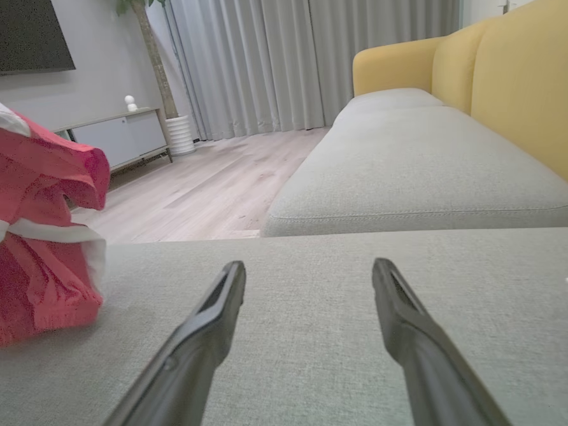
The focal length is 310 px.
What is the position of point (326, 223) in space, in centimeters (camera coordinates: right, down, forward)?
(7.5, 1.8, 54.4)

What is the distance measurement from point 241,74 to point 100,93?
1.488m

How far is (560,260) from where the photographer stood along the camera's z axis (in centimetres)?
26.0

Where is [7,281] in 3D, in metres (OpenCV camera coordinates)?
(-0.220, 0.055, 0.253)

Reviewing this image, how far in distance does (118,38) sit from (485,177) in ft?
11.218

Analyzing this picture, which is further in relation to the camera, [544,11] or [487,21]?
[487,21]

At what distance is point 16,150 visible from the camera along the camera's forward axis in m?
0.233

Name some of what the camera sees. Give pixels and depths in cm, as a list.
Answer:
- grey seat cushion [418, 175]: 57.0 cm
- low cabinet [119, 136]: 250.8 cm

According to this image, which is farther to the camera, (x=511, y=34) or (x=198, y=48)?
(x=198, y=48)

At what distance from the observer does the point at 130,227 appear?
1.651 meters

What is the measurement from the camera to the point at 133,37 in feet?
10.414

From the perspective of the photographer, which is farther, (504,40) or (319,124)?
(319,124)

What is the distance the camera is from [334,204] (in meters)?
0.563

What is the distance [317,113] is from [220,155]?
48.75 inches

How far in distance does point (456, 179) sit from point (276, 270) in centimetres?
39.8

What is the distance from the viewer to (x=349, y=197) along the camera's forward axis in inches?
22.28

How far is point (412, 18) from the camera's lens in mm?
3039

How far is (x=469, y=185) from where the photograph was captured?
513 millimetres
